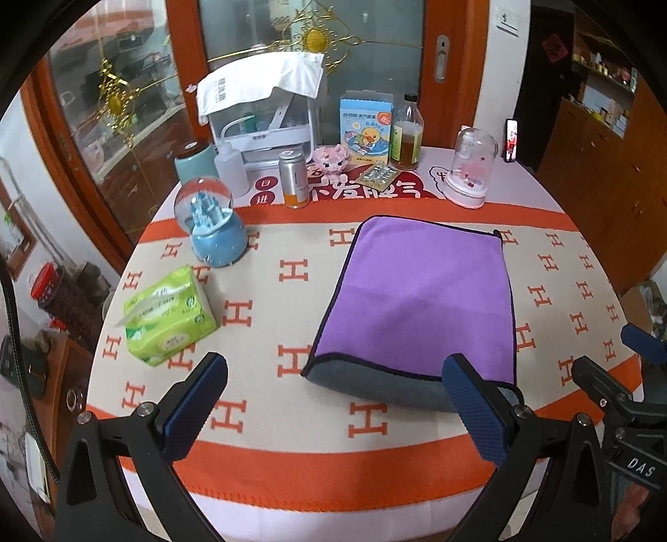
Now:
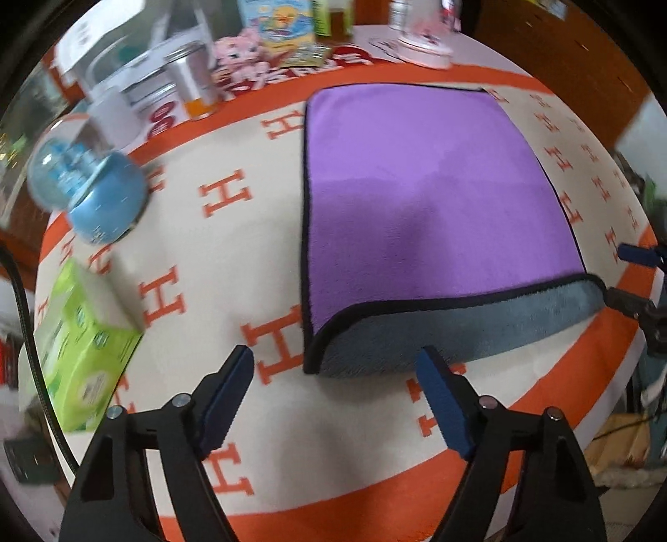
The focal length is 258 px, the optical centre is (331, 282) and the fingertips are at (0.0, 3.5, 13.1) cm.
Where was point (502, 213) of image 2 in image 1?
[453, 330]
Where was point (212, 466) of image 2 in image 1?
[226, 409]
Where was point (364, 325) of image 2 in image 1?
[333, 363]
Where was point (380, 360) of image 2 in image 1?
[337, 385]
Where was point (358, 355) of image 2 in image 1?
[326, 378]
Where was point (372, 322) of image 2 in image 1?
[337, 363]
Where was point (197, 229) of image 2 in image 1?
[271, 285]
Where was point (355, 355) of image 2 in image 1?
[324, 377]
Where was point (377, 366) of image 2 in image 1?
[336, 388]
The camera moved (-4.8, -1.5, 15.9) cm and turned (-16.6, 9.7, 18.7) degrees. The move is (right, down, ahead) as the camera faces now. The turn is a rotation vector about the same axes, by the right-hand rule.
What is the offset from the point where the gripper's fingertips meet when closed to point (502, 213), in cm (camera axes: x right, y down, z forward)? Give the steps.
In image 1: (453, 330)
Lens distortion: too large to triangulate
Depth ≈ 19.5 cm
Right of the camera ≈ 15.9 cm
Down from the camera ≈ -6.4 cm
From the fingertips = (right, down, depth) - fingertips = (15.9, -6.4, 19.5) - (0.0, 3.5, 13.1) = (15.9, -9.9, 6.4) cm
Between the fingers? no
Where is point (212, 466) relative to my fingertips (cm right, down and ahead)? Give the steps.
In image 1: (226, 409)
Lens distortion: too large to triangulate
Depth ≈ 14.1 cm
Right of the camera ≈ -8.9 cm
Down from the camera ≈ 13.8 cm
From the fingertips = (right, down, depth) - fingertips = (-8.9, 13.8, 14.1) - (0.0, 3.5, 13.1) = (-8.9, 10.3, 1.0) cm
Between the fingers? no
